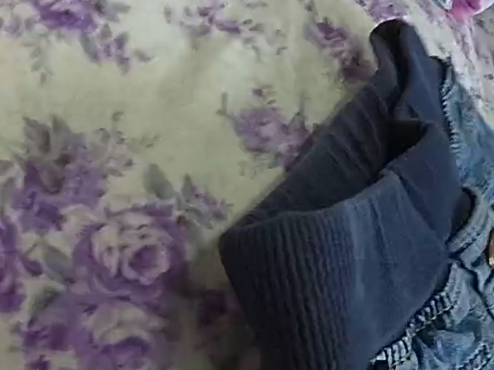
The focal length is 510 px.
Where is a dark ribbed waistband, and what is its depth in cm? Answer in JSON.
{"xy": [342, 253], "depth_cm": 12.3}
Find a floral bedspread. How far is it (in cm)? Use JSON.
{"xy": [9, 5], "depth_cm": 10.9}
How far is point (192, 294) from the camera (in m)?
0.12
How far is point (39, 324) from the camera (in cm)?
9.5
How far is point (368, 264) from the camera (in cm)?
13.6
